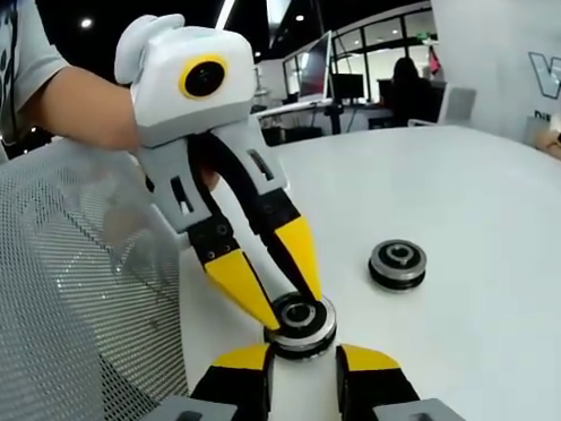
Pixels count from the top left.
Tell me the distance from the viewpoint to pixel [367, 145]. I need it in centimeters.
56.0
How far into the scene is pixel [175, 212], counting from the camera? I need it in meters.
0.124
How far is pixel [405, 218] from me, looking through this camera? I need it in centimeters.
23.1
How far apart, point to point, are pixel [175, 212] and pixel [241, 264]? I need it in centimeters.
4.7
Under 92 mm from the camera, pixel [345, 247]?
No
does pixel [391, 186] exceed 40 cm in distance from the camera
No
